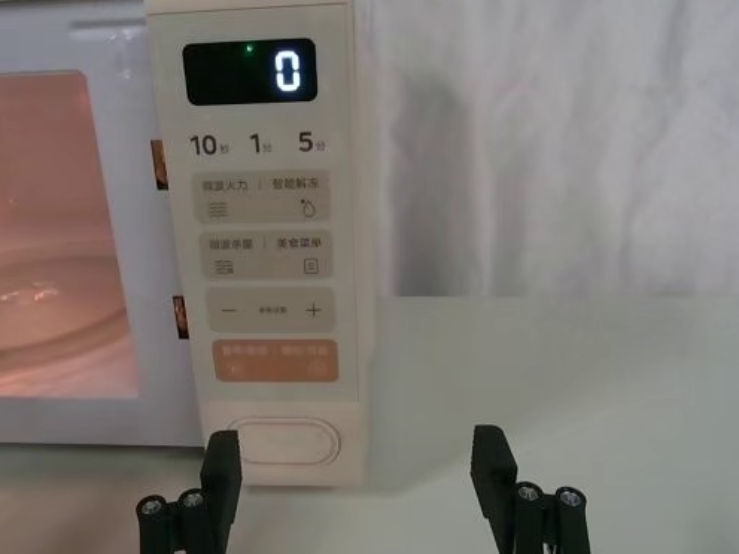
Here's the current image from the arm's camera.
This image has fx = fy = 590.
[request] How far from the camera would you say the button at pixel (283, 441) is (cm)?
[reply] The depth is 29.4 centimeters.
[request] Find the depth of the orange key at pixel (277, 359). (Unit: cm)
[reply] Maybe 27.5 centimeters.
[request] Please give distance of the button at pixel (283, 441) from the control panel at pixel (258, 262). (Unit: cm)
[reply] ~9.6 centimeters
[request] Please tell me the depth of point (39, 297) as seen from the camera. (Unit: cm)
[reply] It's roughly 43.1 centimeters from the lens.
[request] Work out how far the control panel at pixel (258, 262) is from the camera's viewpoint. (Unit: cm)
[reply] It's about 25.6 centimeters away.
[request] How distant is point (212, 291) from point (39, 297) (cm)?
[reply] 24.9 centimeters or so.
